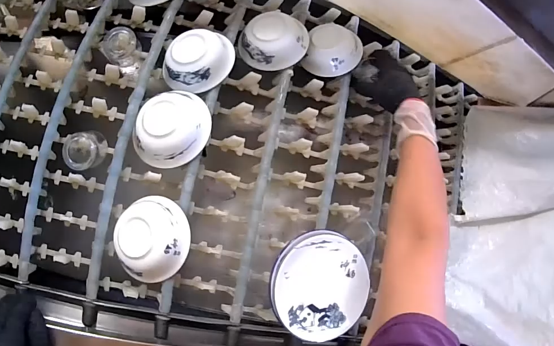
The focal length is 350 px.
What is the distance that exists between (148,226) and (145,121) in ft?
0.451

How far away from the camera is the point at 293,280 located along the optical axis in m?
0.457

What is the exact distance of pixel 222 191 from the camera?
0.787m

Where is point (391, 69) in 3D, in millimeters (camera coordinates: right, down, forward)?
(178, -168, 512)

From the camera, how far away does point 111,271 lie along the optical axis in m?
0.434

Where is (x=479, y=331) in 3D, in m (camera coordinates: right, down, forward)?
(0.347, 0.256, 0.470)

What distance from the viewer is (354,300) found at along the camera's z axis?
49.1cm

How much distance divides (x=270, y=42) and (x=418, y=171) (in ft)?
0.956

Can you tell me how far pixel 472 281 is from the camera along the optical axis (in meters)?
0.581

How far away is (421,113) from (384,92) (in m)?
0.072

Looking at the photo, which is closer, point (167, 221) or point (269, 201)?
point (167, 221)

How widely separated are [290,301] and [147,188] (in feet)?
0.853

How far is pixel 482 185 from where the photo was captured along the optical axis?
64.8cm

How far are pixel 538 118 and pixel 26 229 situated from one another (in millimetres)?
993

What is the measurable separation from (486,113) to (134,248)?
2.436ft

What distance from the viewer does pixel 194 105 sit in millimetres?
453

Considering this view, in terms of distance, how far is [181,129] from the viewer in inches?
17.20

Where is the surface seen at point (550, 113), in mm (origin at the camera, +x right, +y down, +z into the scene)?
(641, -169, 625)

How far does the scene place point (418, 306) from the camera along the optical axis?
28.9 cm
